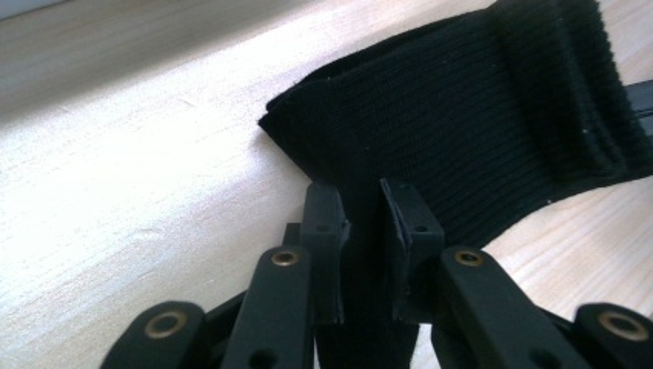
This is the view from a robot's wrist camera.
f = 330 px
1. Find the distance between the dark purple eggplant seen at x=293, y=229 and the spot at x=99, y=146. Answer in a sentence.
I don't see a dark purple eggplant.
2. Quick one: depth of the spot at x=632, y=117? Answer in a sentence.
In camera coordinates, the spot at x=632, y=117 has a depth of 3.9 inches.
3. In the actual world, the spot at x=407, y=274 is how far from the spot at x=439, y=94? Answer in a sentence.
The distance of the spot at x=407, y=274 from the spot at x=439, y=94 is about 2.3 inches.
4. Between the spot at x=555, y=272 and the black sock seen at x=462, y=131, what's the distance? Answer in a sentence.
A string stretched from the spot at x=555, y=272 to the black sock seen at x=462, y=131 would measure 3.6 inches.
